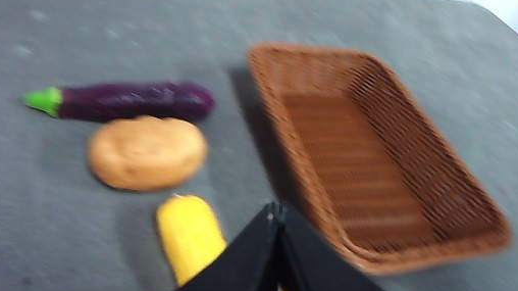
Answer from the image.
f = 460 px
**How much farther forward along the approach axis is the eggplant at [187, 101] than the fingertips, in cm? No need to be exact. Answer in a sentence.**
In the gripper's forward direction, the gap from the tips to the eggplant at [187, 101] measures 32 cm.

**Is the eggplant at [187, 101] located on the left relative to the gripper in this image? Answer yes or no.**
Yes

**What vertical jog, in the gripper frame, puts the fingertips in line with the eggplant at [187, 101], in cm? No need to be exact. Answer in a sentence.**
The TCP, moving up or down in the gripper's own frame to center on the eggplant at [187, 101], needs to go 7 cm down.

